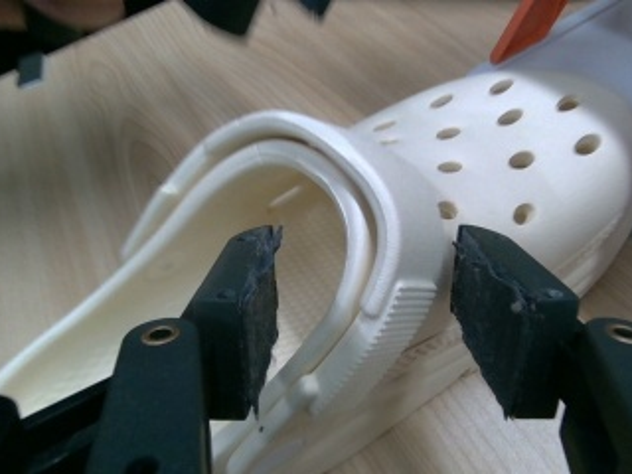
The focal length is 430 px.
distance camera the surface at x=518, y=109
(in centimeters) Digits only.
14.6
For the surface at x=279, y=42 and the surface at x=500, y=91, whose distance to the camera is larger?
surface at x=279, y=42
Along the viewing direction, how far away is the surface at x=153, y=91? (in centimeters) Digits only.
31.3
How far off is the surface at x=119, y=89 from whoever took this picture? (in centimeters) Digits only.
32.5
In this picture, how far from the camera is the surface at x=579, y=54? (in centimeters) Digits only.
23.7
